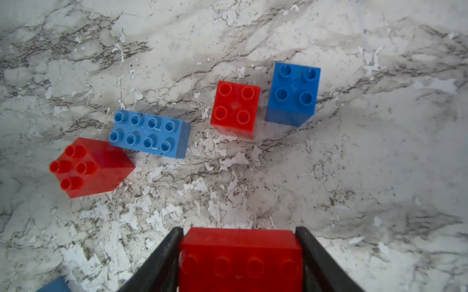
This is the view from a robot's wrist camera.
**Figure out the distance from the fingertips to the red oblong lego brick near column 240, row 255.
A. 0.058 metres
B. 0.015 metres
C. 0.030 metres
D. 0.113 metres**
C. 0.030 metres

